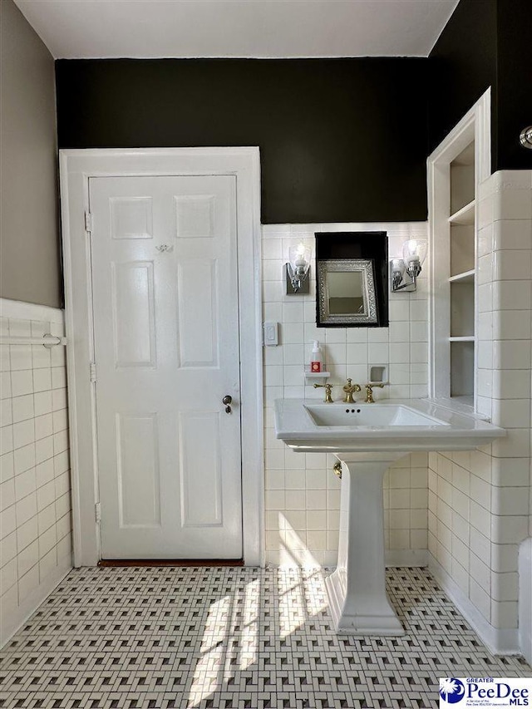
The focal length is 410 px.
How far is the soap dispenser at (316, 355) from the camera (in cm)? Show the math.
Opposite edges: (316, 340), (316, 373)
Physical span ≈ 17.0 cm
Span in the image = 373 - 340 = 33 px
Distance from the camera = focal length × physical span / span in the image = 410 × 17.0 / 33 = 211.2 cm
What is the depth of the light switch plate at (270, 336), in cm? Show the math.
Opposite edges: (271, 322), (271, 347)
Physical span ≈ 13.4 cm
Span in the image = 347 - 322 = 25 px
Distance from the camera = focal length × physical span / span in the image = 410 × 13.4 / 25 = 219.8 cm
